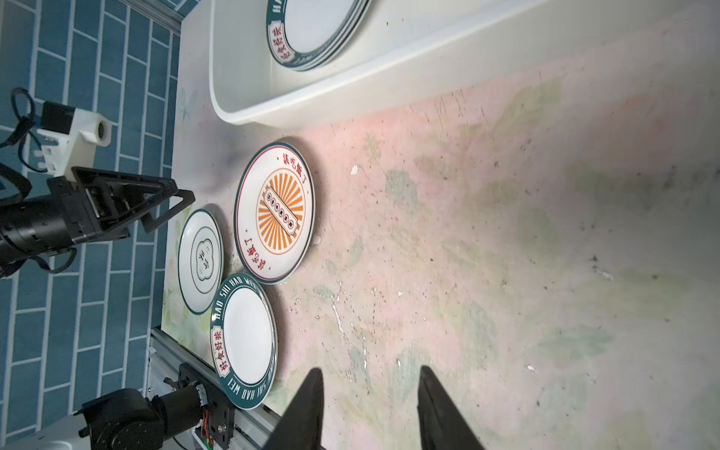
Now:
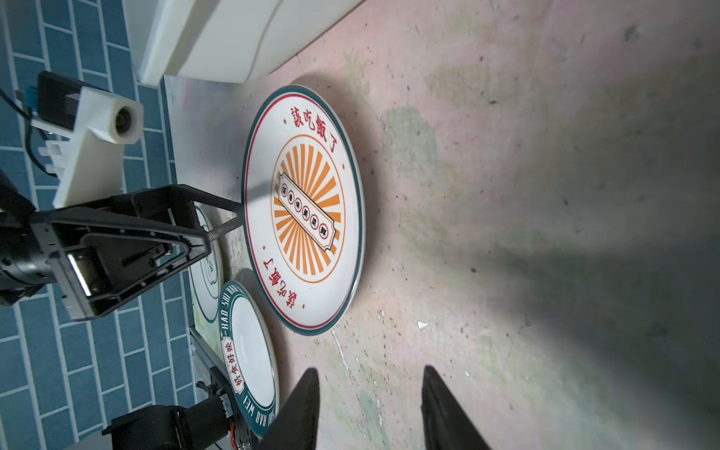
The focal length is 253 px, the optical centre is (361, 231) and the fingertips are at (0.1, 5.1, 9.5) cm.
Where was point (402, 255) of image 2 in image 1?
[392, 252]
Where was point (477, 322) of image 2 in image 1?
[432, 288]
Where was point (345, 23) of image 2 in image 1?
[368, 116]
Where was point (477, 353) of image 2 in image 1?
[430, 306]
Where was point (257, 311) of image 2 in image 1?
[263, 298]
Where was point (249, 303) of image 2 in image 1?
[252, 292]
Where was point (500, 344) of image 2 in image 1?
[442, 298]
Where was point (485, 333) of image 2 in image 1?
[435, 294]
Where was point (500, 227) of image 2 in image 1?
[446, 238]
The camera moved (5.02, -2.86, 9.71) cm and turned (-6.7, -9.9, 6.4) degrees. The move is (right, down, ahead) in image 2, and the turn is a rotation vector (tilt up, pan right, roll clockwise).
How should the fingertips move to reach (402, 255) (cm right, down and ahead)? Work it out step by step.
Same point in image 1: (392, 252)
Lens distortion: small
With the camera's turn undone = (392, 252) rotated by (6.7, 9.9, -6.4) degrees = (438, 216)
Parallax in y = 216 - 255 = -39 px
Pixels from centre = 216 - 231 = -15 px
Depth = (focal length · move down - pixels from centre · move ahead) / parallax = (253 · (-2.86) - (-15) · 9.71) / (-39) = (-723.58 - (-145.65)) / (-39) = -577.93 / (-39) = 14.8 cm
Right of the camera = (x - centre x) · depth / focal length = (402 - 361) · 14.8 / 253 = 2.4 cm
Down from the camera = (y - centre y) · depth / focal length = (255 - 231) · 14.8 / 253 = 1.4 cm
Offset = (right, down, depth) - fingertips = (2.4, 1.4, 14.8) - (0.1, 5.1, 9.5) = (2.3, -3.7, 5.3) cm
Would closing now pinch that exact spot? no
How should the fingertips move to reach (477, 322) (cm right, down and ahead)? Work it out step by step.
Same point in image 1: (432, 288)
Lens distortion: small
With the camera's turn undone = (432, 288) rotated by (6.7, 9.9, -6.4) degrees = (485, 249)
Parallax in y = 249 - 322 = -73 px
Pixels from centre = 249 - 231 = 18 px
Depth = (focal length · move down - pixels from centre · move ahead) / parallax = (253 · (-2.86) - 18 · 9.71) / (-73) = (-723.58 - 174.78) / (-73) = -898.36 / (-73) = 12.3 cm
Right of the camera ≈ 5.6 cm
Down from the camera ≈ 4.1 cm
Offset = (right, down, depth) - fingertips = (5.6, 4.1, 12.3) - (0.1, 5.1, 9.5) = (5.5, -1.0, 2.8) cm
Would closing now pinch that exact spot? no
